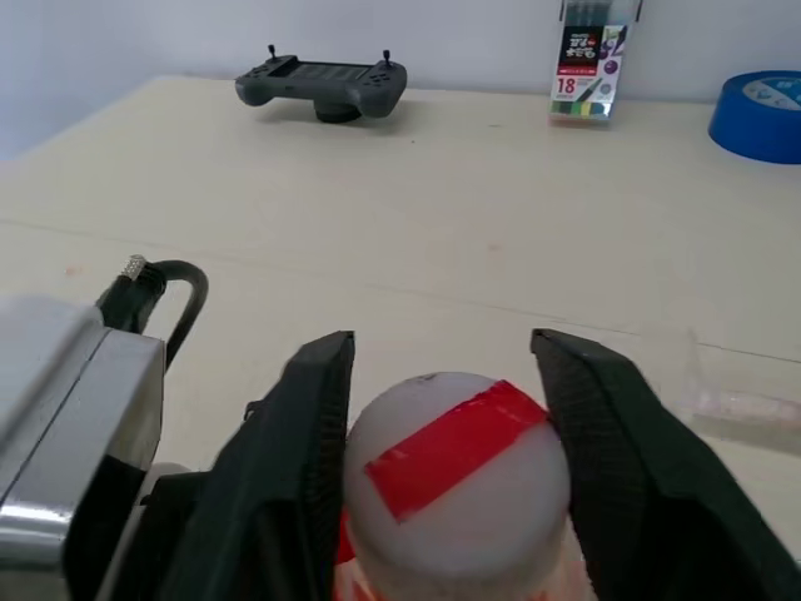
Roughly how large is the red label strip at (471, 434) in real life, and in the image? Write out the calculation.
Physical size ≈ 3.0 cm
Edge pixels: (381, 495), (528, 397)
Size in the image = √((528 - 381)² + (495 - 397)²) = 177 px
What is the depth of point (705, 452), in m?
0.06
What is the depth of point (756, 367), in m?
0.29
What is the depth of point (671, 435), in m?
0.06
